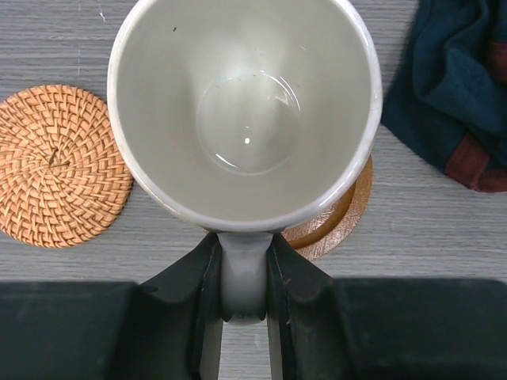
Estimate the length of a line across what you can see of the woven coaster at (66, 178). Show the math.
Real size ≈ 9.6 cm
Edges: (66, 86), (66, 246)
Apparent size = 246 − 86 = 160 px
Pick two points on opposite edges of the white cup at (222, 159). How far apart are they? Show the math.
Real size ≈ 7.2 cm
Edges: (124, 159), (366, 159)
Apparent size = 366 − 124 = 242 px
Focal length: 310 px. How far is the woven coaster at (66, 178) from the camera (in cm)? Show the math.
Depth = focal length × real size ÷ apparent size = 310 × 9.6 ÷ 160 = 18.6 cm
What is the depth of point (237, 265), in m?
0.106
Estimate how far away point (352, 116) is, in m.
0.101
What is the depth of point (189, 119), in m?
0.137
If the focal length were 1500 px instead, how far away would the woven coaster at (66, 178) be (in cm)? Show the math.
Depth = focal length × real size ÷ apparent size = 1500 × 9.6 ÷ 160 = 90.0 cm
